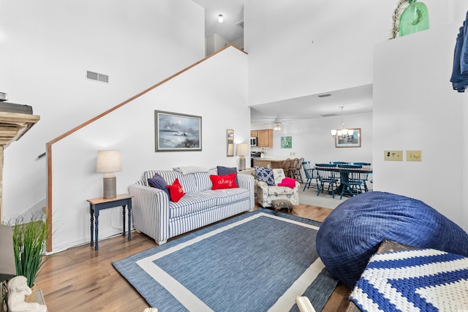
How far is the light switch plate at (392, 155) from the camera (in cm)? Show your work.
Edge pixels: (384, 156), (402, 156)
Real size ≈ 21.2 cm
Size in pixels = 402 − 384 = 18 px
Focal length ≈ 220 px
Distance = focal length × real size ÷ size in pixels = 220 × 21.2 ÷ 18 = 259.1 cm
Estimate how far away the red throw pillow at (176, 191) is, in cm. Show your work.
Edge pixels: (169, 184), (178, 201)
Real size ≈ 28.1 cm
Size in pixels = √((178 − 169)² + (201 − 184)²) = 19 px
Distance = focal length × real size ÷ size in pixels = 220 × 28.1 ÷ 19 = 325.4 cm
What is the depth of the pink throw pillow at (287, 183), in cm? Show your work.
Edge pixels: (278, 183), (295, 186)
Real size ≈ 37.6 cm
Size in pixels = √((295 − 278)² + (186 − 183)²) = 17 px
Distance = focal length × real size ÷ size in pixels = 220 × 37.6 ÷ 17 = 486.6 cm
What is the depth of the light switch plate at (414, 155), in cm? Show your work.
Edge pixels: (405, 156), (421, 156)
Real size ≈ 16.7 cm
Size in pixels = 421 − 405 = 16 px
Distance = focal length × real size ÷ size in pixels = 220 × 16.7 ÷ 16 = 229.6 cm
